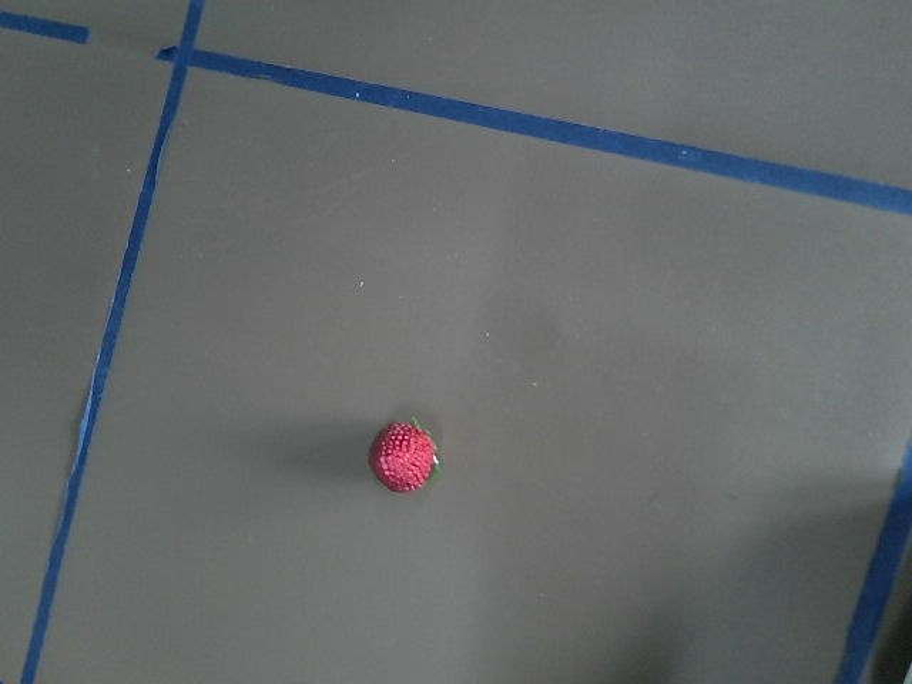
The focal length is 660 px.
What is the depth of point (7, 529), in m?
0.401
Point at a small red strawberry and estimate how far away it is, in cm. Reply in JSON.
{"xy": [402, 455], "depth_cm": 29.7}
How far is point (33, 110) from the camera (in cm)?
40.3
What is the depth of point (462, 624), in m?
0.316
